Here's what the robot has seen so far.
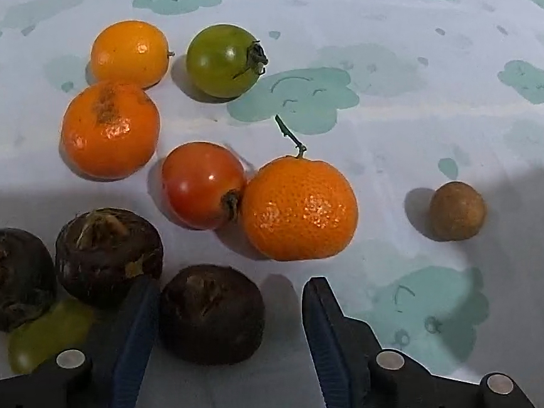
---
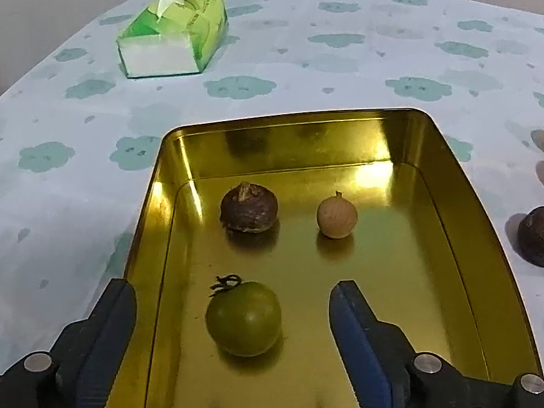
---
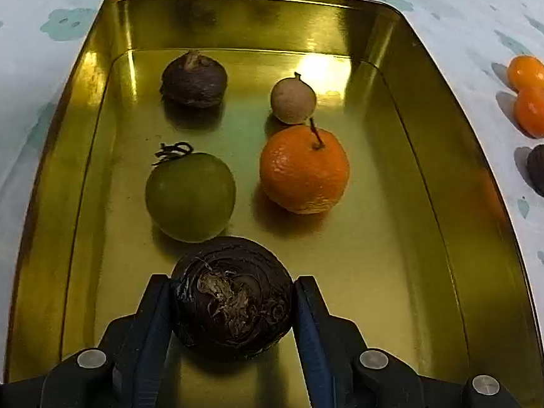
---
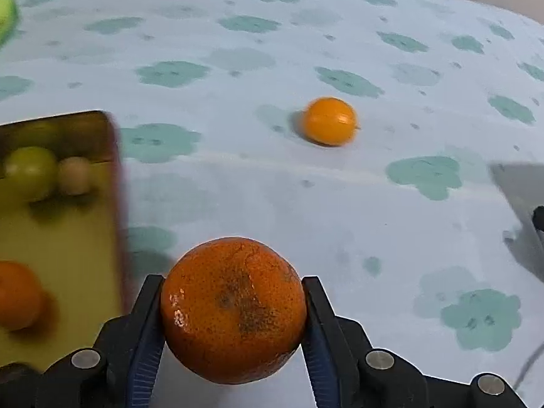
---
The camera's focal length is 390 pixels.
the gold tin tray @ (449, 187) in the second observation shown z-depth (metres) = 0.20
